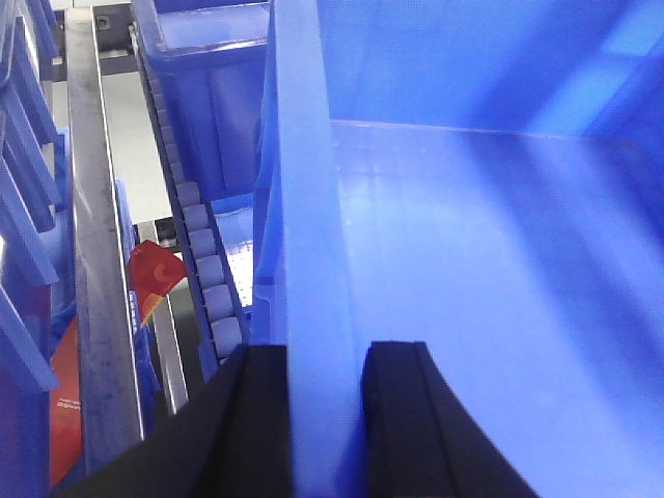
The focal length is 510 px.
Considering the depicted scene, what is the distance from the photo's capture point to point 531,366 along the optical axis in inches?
11.42

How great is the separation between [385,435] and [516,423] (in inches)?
8.36

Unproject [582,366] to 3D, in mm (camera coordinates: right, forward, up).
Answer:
(154, 302, -83)

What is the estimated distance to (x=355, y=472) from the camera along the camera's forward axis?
3.46 inches

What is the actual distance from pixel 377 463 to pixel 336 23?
10.29 inches

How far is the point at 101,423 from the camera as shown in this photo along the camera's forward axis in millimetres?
338

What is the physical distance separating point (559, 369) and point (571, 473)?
2.36 inches

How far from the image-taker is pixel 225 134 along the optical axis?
1.609ft

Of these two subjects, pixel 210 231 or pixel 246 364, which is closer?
pixel 246 364

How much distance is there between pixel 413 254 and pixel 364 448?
0.740 ft

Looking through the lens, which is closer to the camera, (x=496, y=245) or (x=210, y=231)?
(x=496, y=245)

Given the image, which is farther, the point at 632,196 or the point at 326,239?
the point at 632,196

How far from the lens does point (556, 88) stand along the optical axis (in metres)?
0.356

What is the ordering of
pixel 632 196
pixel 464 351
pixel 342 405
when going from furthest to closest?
1. pixel 632 196
2. pixel 464 351
3. pixel 342 405

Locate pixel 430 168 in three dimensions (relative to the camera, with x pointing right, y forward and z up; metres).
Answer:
(0.075, 0.347, 0.038)

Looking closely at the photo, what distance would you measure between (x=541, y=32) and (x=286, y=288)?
0.291m

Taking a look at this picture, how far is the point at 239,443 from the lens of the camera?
83 millimetres

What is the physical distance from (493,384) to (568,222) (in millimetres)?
152

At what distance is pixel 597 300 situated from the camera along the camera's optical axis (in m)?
0.329

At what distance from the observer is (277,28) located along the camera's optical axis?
0.200 metres

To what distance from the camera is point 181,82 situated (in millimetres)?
423

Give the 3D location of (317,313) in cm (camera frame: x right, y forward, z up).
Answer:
(0.0, 11.4, -2.0)

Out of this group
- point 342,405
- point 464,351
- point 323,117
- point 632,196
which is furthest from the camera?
point 632,196
